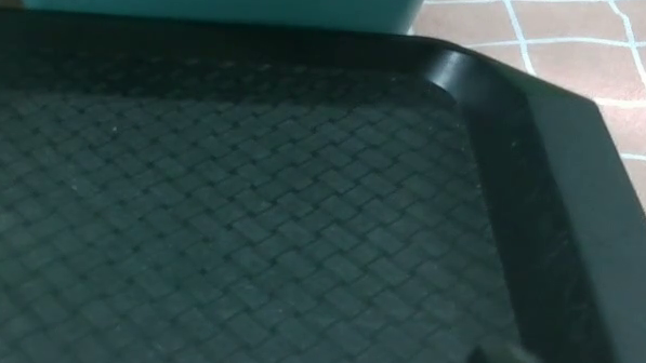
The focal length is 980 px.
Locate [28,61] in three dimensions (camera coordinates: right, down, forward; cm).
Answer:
(-12.8, -5.3, 41.8)

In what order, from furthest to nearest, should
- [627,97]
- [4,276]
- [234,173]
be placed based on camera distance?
[627,97] → [234,173] → [4,276]

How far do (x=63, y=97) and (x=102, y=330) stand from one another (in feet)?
0.431

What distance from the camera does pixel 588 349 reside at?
0.947 feet

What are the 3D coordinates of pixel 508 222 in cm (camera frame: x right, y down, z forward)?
(6.6, 1.4, 36.1)

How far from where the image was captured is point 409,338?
0.318m

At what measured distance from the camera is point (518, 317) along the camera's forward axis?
33.1cm

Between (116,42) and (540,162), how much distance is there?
0.193m

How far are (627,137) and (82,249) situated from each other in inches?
9.27

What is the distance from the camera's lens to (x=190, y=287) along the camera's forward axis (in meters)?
0.324

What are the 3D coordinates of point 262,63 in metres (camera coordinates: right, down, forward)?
(-0.027, -0.053, 0.438)

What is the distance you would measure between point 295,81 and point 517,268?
0.454 ft

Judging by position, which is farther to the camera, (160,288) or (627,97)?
(627,97)

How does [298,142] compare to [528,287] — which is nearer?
[528,287]

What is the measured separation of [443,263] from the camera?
349 millimetres

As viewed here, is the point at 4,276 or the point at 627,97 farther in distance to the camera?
the point at 627,97

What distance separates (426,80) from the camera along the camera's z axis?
0.442m

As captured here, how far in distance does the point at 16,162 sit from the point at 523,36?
25.1 cm

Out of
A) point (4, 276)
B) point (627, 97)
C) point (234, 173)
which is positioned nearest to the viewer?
point (4, 276)

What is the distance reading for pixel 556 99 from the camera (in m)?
0.379

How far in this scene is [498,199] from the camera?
37.3 cm

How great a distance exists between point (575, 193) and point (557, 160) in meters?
0.019

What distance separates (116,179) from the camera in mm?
363
